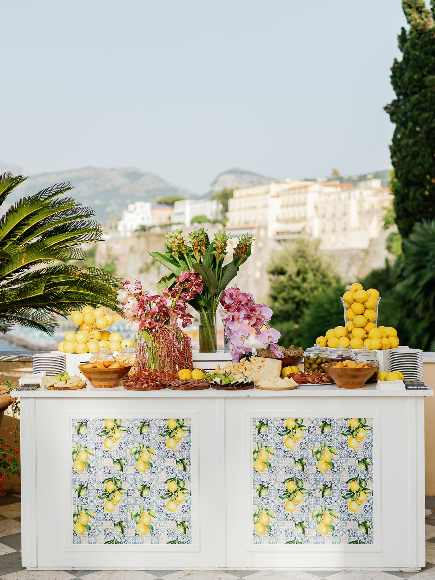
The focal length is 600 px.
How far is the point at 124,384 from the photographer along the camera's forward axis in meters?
3.07

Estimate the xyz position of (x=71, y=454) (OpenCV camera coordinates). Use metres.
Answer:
(-0.73, 0.83, 3.02)

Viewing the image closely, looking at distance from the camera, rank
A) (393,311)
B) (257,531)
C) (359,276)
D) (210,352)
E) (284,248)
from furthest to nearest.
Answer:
(359,276)
(284,248)
(393,311)
(210,352)
(257,531)

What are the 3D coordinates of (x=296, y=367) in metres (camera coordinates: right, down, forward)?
(0.45, 0.44, 3.40)

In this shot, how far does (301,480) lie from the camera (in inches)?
116

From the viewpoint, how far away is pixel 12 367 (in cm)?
437

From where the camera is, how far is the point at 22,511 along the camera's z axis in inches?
118

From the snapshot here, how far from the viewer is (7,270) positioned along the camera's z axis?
13.2ft

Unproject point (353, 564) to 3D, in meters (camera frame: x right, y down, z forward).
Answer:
(0.67, 1.35, 2.94)

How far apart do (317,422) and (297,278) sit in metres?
33.6

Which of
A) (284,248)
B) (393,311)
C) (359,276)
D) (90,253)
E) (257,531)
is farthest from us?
(90,253)

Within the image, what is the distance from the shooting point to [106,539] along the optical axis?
3.00 meters

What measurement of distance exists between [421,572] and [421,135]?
54.5 ft

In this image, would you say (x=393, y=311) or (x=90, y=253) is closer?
(x=393, y=311)

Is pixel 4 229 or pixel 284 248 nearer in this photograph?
pixel 4 229

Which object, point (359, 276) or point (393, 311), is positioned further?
point (359, 276)

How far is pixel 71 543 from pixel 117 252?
63103 mm

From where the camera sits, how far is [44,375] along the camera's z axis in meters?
3.27

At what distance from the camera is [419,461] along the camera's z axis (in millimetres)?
2916

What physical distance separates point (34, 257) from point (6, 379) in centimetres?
104

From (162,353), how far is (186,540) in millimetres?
964

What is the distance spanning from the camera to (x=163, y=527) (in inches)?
117

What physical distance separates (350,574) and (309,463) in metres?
0.56
